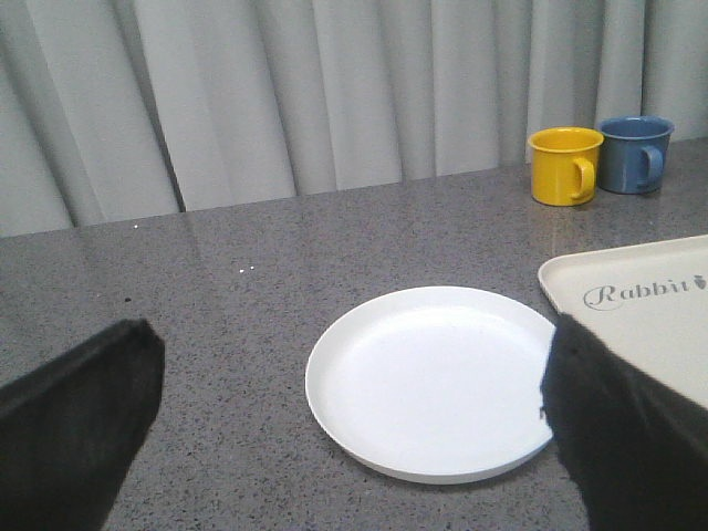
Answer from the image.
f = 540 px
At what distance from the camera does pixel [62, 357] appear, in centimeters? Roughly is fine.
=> 8 centimeters
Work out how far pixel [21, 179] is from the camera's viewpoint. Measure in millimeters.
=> 706 millimeters
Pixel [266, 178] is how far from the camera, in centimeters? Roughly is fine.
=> 72 centimeters
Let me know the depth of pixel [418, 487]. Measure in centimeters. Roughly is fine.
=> 32 centimeters
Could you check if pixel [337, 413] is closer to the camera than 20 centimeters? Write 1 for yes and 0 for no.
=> 0
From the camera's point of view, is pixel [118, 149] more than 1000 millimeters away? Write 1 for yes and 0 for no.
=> 0
